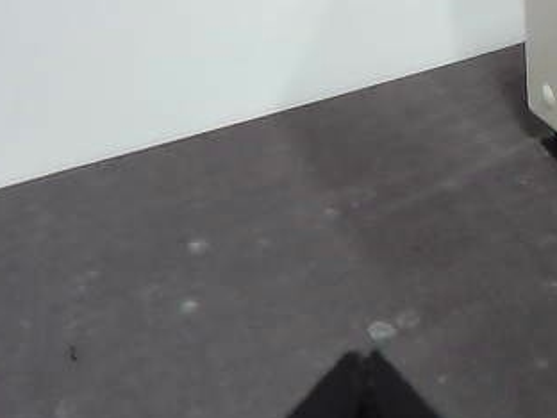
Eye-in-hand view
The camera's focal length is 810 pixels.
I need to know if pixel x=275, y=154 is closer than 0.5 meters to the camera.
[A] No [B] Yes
[A]
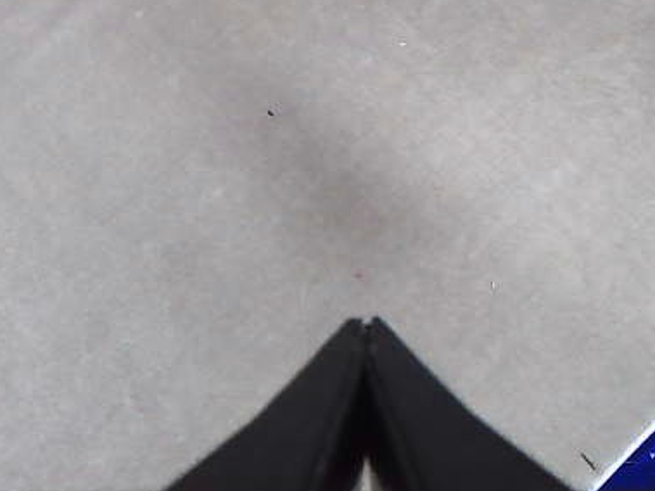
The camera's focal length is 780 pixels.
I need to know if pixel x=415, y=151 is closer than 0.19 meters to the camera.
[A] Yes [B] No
[B]
